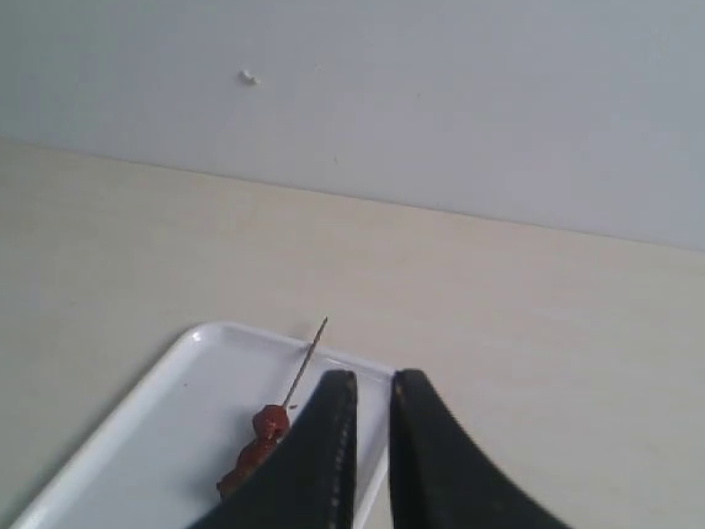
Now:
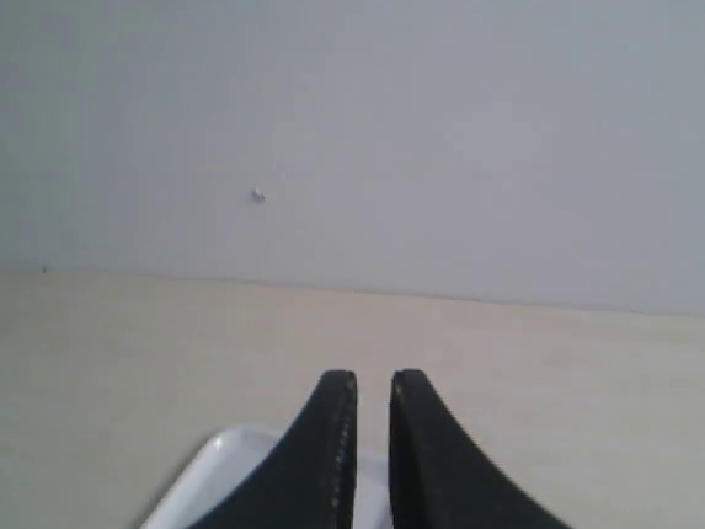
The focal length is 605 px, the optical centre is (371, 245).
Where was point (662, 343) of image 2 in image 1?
[669, 273]
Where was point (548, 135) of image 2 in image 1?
[589, 33]
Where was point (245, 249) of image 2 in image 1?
[226, 136]
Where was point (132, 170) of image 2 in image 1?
[101, 31]
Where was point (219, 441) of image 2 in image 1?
[195, 335]
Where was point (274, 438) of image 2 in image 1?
[257, 337]
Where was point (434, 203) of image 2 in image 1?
[447, 102]
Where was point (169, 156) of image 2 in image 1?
[146, 18]
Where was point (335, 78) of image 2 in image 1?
out of view
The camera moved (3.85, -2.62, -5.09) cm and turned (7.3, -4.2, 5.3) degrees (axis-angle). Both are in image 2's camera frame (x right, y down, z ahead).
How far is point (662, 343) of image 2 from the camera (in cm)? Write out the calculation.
Same point in image 1: (669, 273)
Lens distortion: small
With the camera's turn undone = (669, 273) rotated by (-7.3, 4.2, -5.3) degrees = (735, 322)
Parallax in x = 735 - 662 = 73 px
Pixels from centre = 735 - 371 = 364 px
Depth = (focal length * move right - pixels from centre * move ahead) / parallax = (605 * 3.85 - 364 * (-5.09)) / 73 = (2329.25 - (-1852.76)) / 73 = 4182.01 / 73 = 57.3 cm
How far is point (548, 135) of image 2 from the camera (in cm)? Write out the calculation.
Same point in image 1: (589, 33)
Lens distortion: small
With the camera's turn undone = (589, 33) rotated by (-7.3, 4.2, -5.3) degrees = (614, 91)
Parallax in x = 614 - 548 = 66 px
Pixels from centre = 614 - 371 = 243 px
Depth = (focal length * move right - pixels from centre * move ahead) / parallax = (605 * 3.85 - 243 * (-5.09)) / 66 = (2329.25 - (-1236.87)) / 66 = 3566.12 / 66 = 54.0 cm
